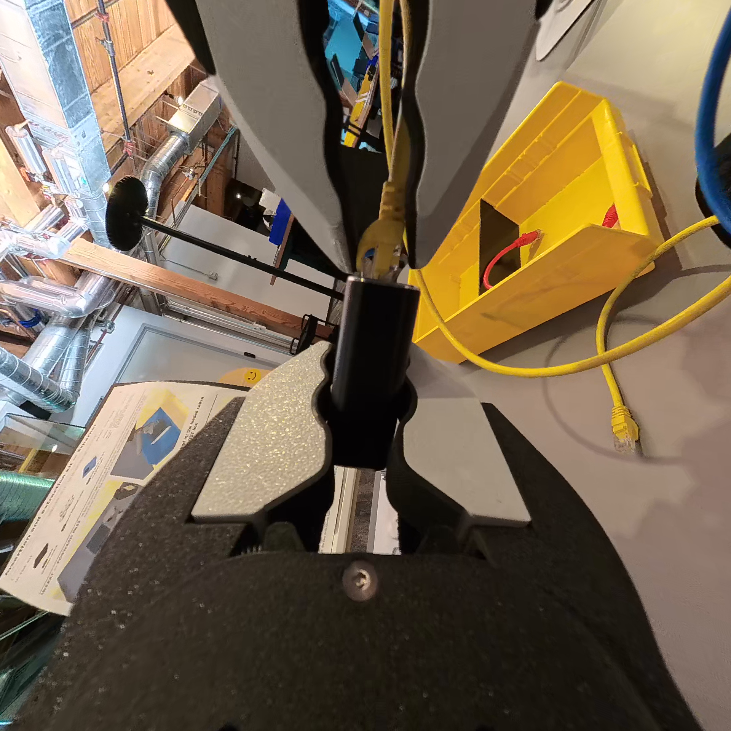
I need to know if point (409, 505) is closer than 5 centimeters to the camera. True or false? false
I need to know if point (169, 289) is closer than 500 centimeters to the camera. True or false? true
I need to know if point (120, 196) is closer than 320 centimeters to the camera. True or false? true
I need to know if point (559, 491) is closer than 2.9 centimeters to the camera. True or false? false
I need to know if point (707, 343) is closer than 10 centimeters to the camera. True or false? false
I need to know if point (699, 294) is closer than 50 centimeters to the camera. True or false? true
